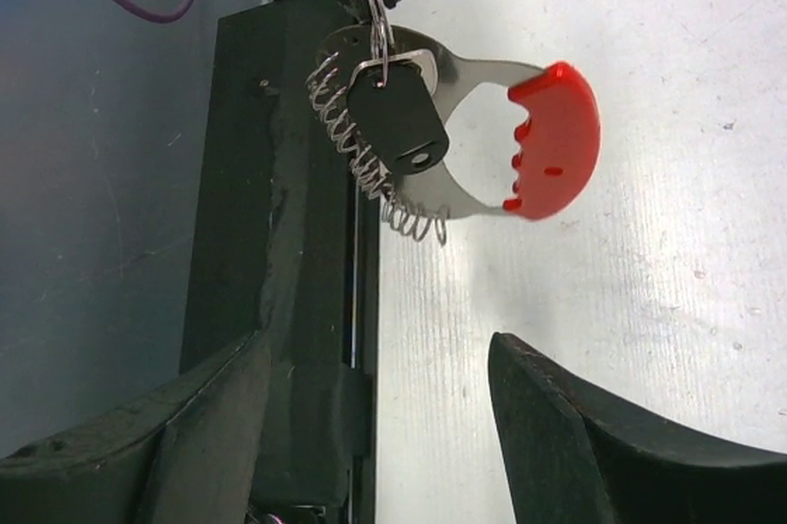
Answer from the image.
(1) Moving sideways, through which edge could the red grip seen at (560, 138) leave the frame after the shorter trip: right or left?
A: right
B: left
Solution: A
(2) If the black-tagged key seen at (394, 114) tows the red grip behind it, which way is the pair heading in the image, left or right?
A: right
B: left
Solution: B
